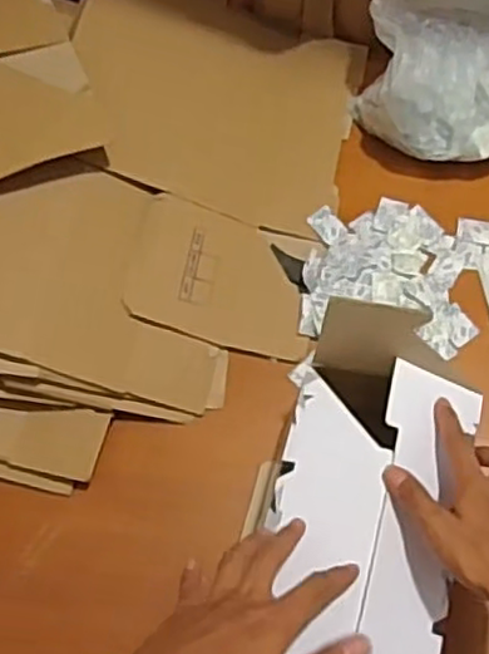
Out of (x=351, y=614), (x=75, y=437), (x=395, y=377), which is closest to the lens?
(x=351, y=614)

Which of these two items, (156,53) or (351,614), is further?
(156,53)

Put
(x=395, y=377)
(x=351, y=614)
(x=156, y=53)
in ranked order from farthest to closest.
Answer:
(x=156, y=53) → (x=395, y=377) → (x=351, y=614)

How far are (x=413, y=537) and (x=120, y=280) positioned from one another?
1.209 ft

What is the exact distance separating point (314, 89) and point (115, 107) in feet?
0.760

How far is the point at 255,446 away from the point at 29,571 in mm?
233

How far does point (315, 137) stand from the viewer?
2.917ft

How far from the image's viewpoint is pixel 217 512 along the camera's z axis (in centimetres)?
75.7

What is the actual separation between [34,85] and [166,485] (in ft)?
1.309

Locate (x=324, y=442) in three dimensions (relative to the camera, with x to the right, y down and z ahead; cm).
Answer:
(6.3, 8.9, 63.3)

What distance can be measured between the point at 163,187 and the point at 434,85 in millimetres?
296

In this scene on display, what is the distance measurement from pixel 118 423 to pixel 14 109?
1.023 feet

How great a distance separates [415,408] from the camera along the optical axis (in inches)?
25.32

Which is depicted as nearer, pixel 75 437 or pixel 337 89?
pixel 75 437

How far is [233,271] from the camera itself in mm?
822

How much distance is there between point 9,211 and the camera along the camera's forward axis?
0.763 meters

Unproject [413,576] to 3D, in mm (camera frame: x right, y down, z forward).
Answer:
(124, 182, 591)

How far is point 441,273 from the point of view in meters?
0.826

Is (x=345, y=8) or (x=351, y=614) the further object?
(x=345, y=8)

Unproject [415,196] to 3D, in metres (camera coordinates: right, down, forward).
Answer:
(0.187, -0.142, 0.880)

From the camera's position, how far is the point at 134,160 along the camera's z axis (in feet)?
2.668

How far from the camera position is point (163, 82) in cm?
83.9

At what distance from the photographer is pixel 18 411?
30.27 inches
